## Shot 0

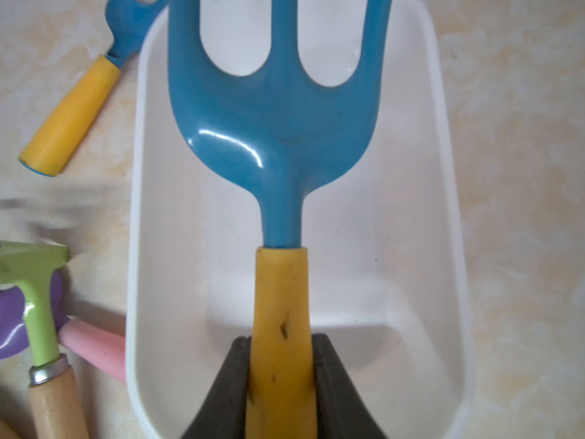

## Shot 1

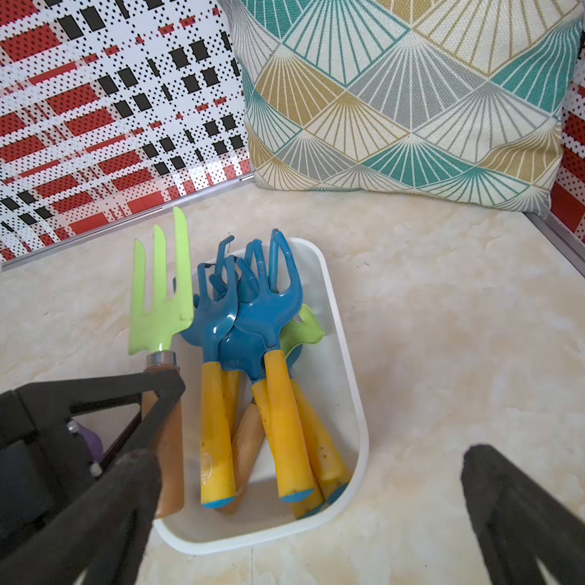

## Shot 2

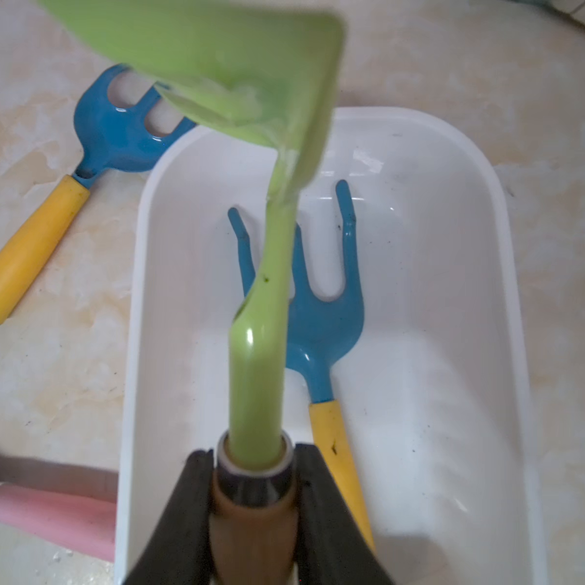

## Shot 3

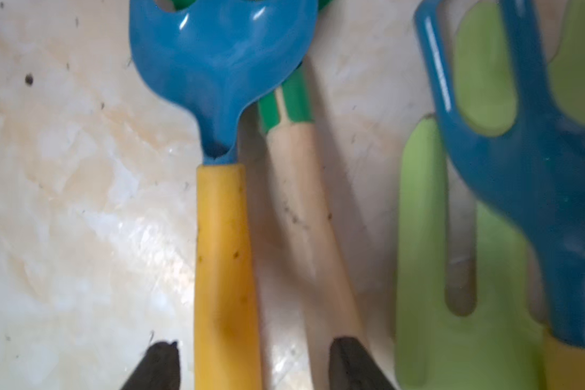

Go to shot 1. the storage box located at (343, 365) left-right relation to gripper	right
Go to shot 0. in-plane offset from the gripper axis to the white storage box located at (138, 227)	left 8 centimeters, up 2 centimeters
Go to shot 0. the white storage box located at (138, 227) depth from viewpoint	13 centimeters
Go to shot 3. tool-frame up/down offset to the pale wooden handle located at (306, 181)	up 3 centimeters
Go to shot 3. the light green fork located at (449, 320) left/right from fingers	right 7 centimeters
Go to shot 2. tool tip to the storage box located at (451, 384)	14 centimeters
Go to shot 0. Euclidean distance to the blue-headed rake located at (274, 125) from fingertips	8 centimeters
